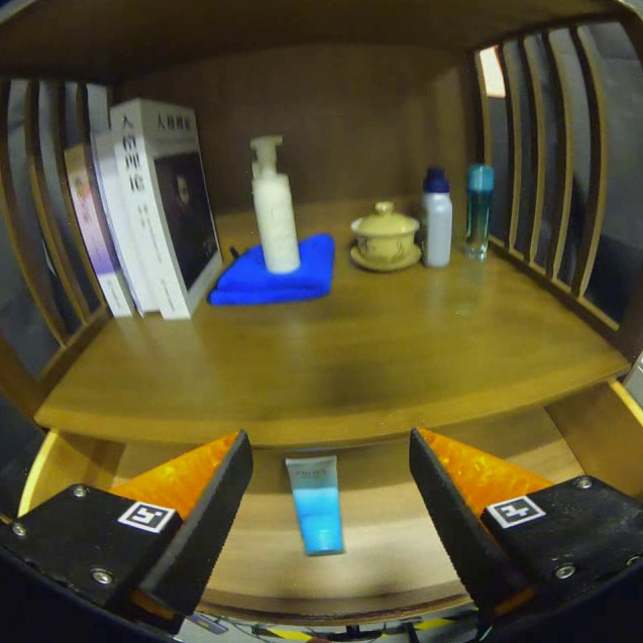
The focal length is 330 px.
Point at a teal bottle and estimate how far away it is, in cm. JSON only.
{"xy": [478, 209], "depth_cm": 39.2}
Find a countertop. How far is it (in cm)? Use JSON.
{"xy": [336, 365], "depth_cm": 25.5}
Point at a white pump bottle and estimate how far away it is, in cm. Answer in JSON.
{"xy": [274, 209], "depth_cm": 36.0}
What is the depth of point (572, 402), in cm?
24.3
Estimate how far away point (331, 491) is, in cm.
23.9
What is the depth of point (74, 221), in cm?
28.5
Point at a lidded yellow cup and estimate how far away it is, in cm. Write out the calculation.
Position in the image: (385, 236)
Edges: (352, 236), (414, 236)
Size in pixels = 414 - 352 = 62 px
Physical size ≈ 7.4 cm
Distance = focal length × physical size / size in pixels = 330 × 7.4 / 62 = 39.4 cm
